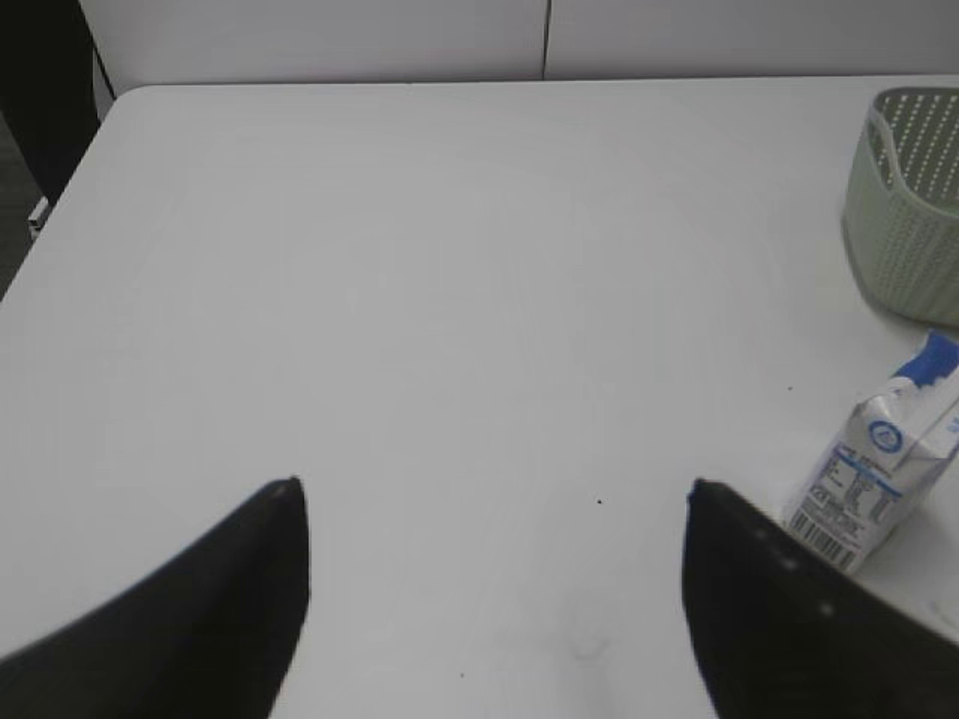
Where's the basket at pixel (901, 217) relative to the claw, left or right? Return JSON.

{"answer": "right"}

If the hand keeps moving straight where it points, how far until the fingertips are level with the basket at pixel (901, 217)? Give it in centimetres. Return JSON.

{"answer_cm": 35.7}

